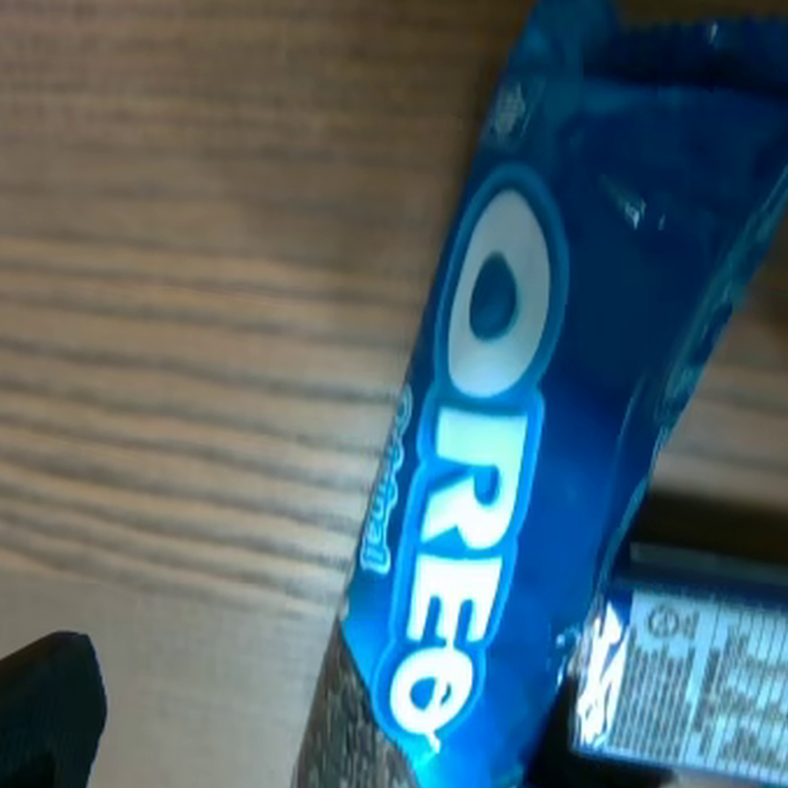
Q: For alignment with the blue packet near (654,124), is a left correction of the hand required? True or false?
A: false
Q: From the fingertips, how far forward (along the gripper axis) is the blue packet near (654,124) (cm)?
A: 3.7 cm
